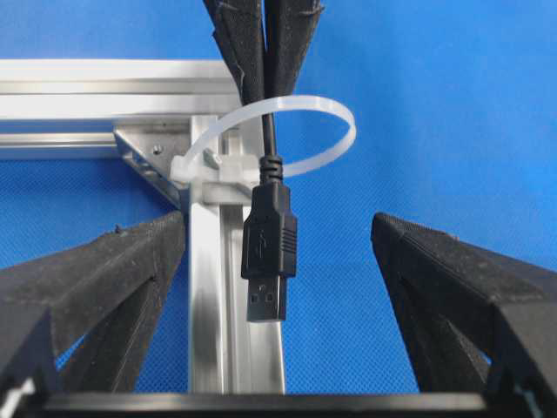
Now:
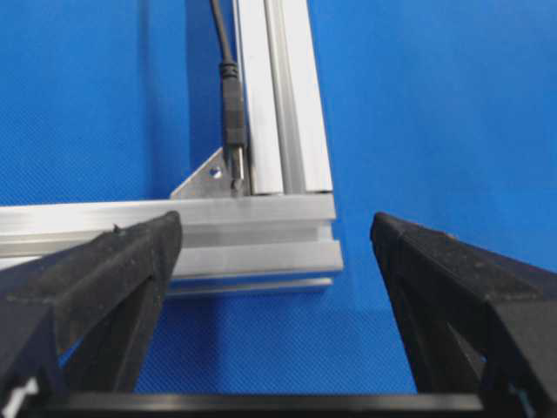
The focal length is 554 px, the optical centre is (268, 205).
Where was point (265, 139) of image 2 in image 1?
out of view
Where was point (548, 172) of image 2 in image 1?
out of view
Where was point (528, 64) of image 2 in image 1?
out of view
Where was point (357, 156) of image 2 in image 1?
out of view
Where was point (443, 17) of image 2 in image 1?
out of view
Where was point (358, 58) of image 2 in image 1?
out of view
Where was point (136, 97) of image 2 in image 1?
out of view
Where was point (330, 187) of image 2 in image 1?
out of view
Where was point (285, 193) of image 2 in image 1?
out of view
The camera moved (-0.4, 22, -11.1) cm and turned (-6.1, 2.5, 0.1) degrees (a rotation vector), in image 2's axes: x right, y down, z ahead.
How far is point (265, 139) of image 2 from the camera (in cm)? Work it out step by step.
In image 1: out of view, so can't triangulate
Depth by eye: about 21.8 cm
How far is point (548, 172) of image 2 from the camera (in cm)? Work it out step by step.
In image 1: out of view, so can't triangulate
Depth by eye: about 25.8 cm
